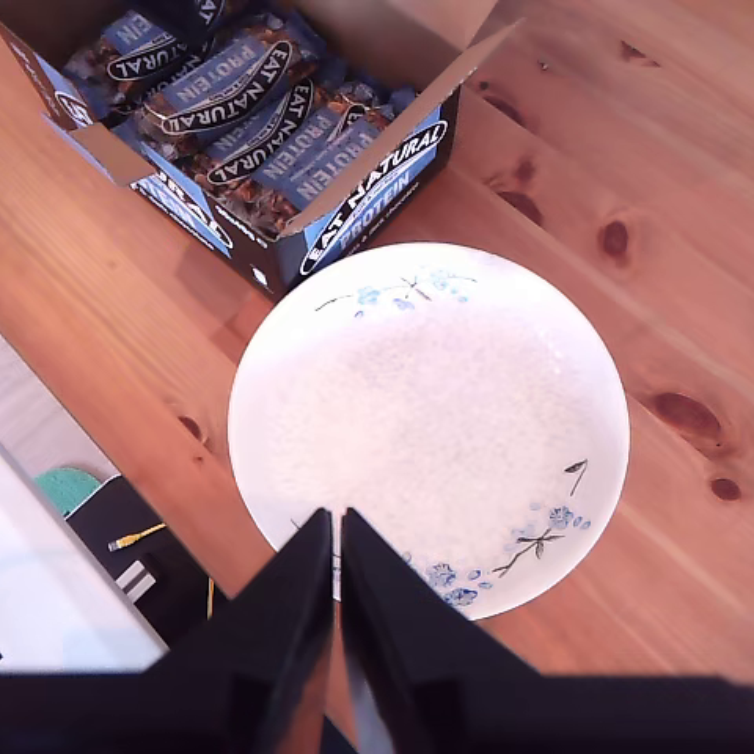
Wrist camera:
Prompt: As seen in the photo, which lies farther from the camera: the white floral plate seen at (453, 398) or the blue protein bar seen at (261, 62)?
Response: The blue protein bar lies farther out.

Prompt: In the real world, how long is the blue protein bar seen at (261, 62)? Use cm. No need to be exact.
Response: I make the blue protein bar seen at (261, 62) about 12 centimetres.

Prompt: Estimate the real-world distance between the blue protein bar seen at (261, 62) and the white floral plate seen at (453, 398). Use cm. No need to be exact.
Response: Just about 24 centimetres.

